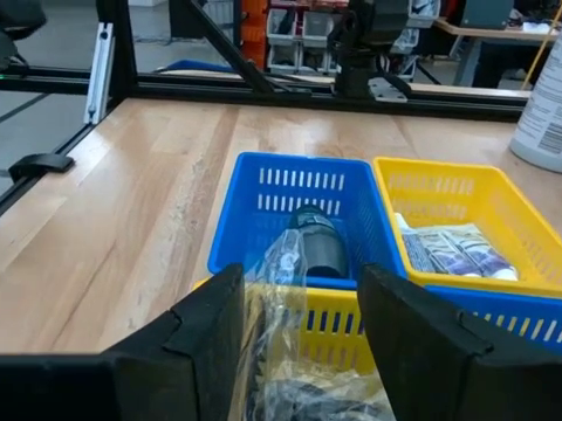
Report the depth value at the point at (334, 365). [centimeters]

21.7 centimeters or so.

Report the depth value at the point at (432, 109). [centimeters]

60.0 centimeters or so.

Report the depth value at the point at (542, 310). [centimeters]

20.9 centimeters or so.

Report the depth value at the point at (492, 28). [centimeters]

191.8 centimeters or so.

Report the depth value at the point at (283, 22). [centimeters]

206.3 centimeters or so.

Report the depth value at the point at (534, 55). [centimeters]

221.0 centimeters or so.

